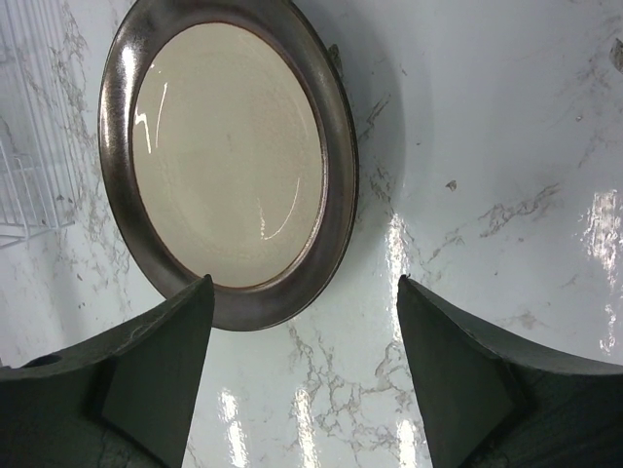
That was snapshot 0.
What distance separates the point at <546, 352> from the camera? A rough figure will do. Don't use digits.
Eight centimetres.

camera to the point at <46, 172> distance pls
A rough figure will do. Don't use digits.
Forty-two centimetres.

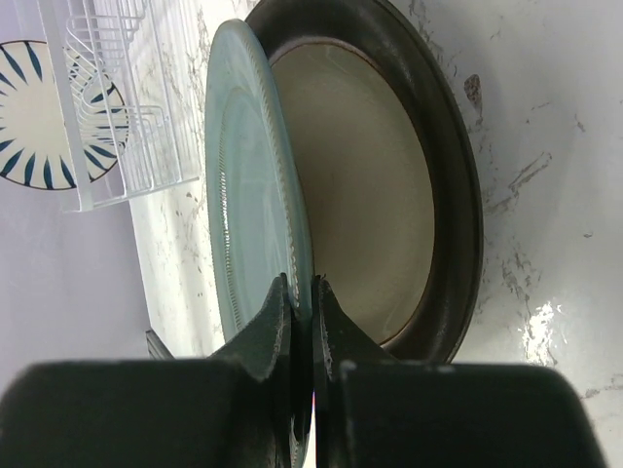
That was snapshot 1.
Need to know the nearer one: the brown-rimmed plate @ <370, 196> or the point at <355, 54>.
The point at <355, 54>.

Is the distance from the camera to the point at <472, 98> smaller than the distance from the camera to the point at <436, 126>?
Nope.

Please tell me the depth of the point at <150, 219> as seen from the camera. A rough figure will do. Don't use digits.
Sixty-one centimetres.

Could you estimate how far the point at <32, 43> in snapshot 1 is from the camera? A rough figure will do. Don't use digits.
Fifty-one centimetres.

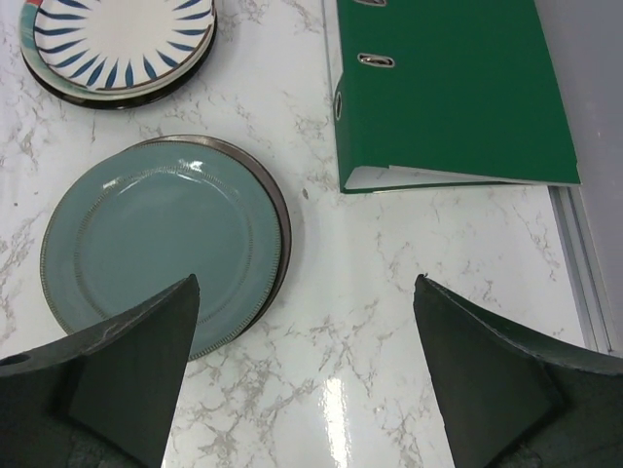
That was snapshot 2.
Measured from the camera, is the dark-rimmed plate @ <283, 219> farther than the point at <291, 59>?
Nope.

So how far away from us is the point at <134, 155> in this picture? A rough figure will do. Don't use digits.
Thirty-nine centimetres.

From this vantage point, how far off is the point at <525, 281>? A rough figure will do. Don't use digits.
Forty centimetres.

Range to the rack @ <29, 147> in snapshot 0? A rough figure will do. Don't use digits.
Forty-three centimetres.

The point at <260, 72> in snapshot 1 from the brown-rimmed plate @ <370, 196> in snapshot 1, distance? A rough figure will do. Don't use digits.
Nine centimetres.

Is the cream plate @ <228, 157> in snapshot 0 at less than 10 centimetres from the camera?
Nope.

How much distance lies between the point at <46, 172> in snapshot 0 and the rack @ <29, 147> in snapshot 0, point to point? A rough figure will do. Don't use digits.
Four centimetres.

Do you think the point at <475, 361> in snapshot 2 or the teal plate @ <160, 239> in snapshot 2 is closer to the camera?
The point at <475, 361> in snapshot 2.

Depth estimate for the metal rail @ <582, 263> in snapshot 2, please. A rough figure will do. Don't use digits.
Forty-two centimetres.

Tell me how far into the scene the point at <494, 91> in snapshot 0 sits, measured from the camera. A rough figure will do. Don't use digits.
Seventeen centimetres.

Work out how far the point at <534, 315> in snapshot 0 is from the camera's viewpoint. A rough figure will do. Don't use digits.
Nineteen centimetres.

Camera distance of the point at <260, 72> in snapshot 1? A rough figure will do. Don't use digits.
Thirteen centimetres.

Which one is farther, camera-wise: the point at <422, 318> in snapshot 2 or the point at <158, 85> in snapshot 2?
The point at <158, 85> in snapshot 2.

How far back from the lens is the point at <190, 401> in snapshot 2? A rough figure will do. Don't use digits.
Thirty-six centimetres.

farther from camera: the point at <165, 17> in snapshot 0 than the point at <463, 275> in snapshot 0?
Yep.

